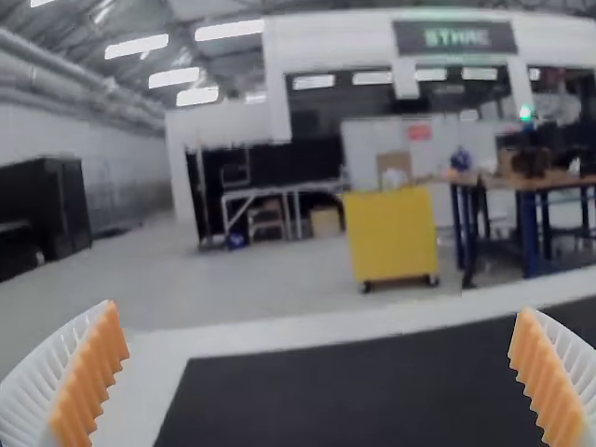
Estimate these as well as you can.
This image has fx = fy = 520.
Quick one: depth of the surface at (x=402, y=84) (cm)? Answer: 527.5cm
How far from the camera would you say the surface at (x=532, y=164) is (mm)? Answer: 3366mm
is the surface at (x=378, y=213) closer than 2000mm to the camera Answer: no
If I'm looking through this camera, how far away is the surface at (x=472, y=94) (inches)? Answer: 202.4in
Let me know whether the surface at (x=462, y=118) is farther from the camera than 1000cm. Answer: no
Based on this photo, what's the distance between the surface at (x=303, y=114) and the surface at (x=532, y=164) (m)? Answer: 2.947m
